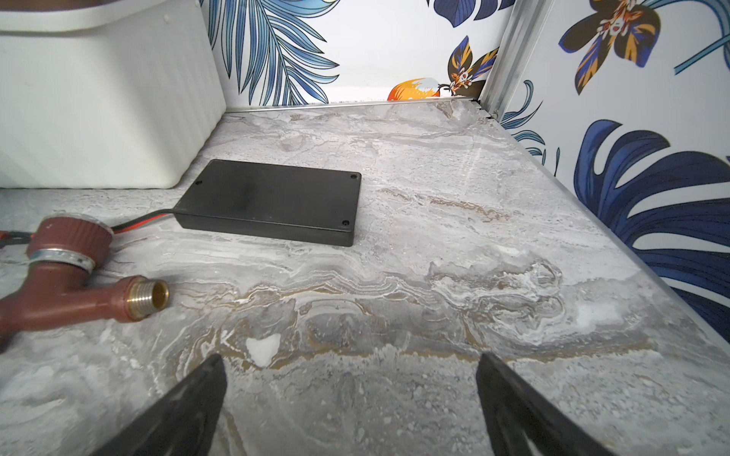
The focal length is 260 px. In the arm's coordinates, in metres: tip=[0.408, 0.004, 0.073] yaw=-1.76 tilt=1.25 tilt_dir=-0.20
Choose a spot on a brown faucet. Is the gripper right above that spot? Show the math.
Brown faucet: pixel (54, 301)
Where the gripper would land: (350, 411)
Offset right in the picture ≈ -0.180 m
Offset up in the picture ≈ 0.044 m
Picture right, in the arm's axes = (cos(yaw), sin(yaw)) = (cos(-1.76), sin(-1.76)) = (-0.188, -0.982)
Picture up, in the arm's axes = (-sin(yaw), cos(yaw)) = (0.982, -0.188)
Move = offset right × picture right + offset up × picture up = -0.180 × (-0.188, -0.982) + 0.044 × (0.982, -0.188) = (0.077, 0.168) m
Goal = tip + move = (0.408, 0.004) + (0.077, 0.168) = (0.485, 0.172) m
Distance to move = √(0.077² + 0.168²) = 0.185 m
Lined up (within 0.02 m)? 0.185 ≥ 0.02, so no
